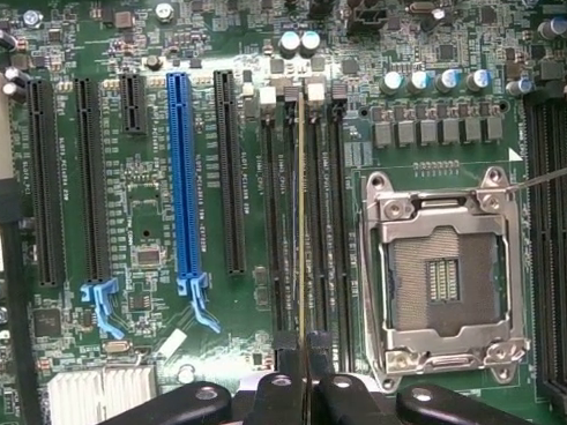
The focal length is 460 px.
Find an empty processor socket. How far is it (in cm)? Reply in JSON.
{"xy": [447, 276], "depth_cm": 21.2}
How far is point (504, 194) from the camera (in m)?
0.211
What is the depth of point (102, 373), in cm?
20.1
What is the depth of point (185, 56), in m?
0.206
